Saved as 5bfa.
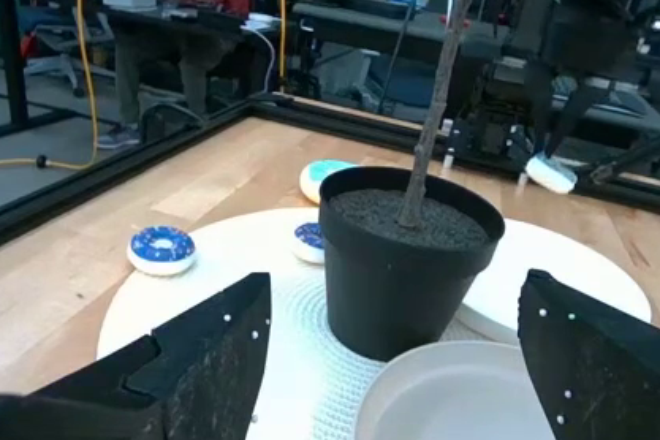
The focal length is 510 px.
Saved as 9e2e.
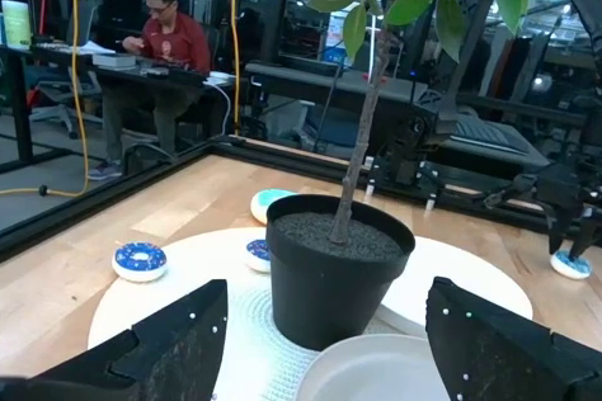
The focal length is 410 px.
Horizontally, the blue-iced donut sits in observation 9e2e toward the left.
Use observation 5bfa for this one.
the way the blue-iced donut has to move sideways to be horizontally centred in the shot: right.
